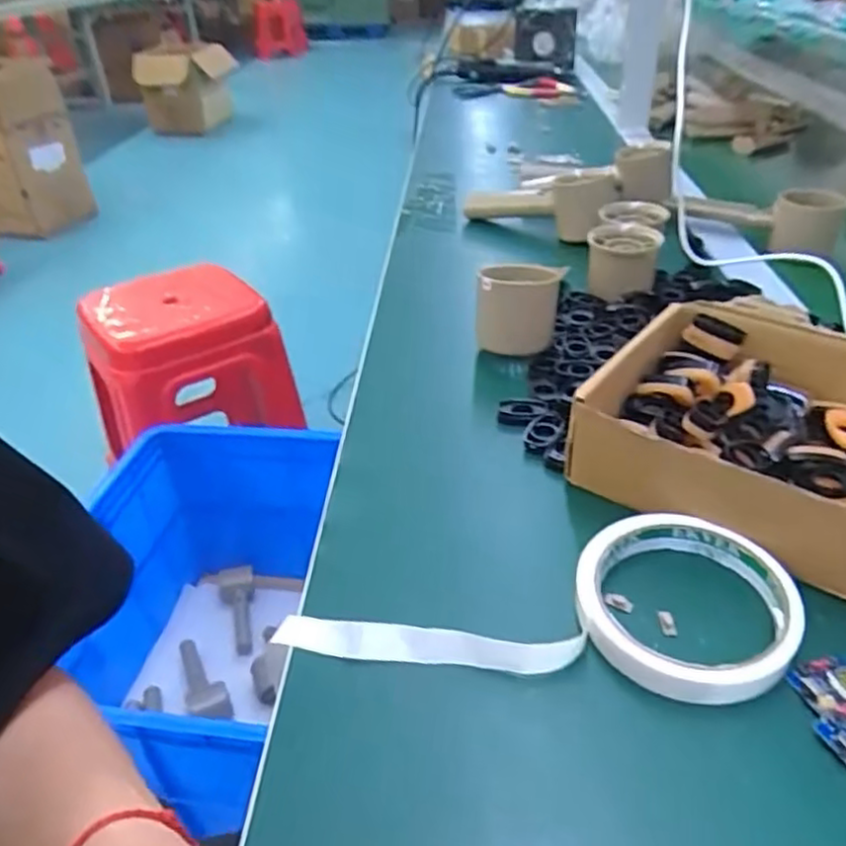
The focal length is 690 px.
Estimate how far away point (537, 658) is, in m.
0.306
